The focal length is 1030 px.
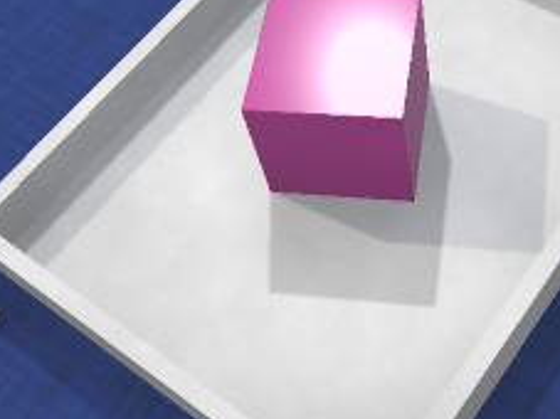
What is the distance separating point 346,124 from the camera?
1.132ft

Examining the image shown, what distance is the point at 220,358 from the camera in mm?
367

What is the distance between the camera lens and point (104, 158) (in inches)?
16.47

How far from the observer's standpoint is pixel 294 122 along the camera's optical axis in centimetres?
35.0

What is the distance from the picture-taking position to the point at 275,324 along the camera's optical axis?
37.0 centimetres

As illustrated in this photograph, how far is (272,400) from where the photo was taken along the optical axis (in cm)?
35.6

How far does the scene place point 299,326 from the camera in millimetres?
367

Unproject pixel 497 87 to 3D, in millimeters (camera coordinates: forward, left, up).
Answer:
(402, -86, 48)

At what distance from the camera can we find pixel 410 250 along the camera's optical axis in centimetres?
37.4
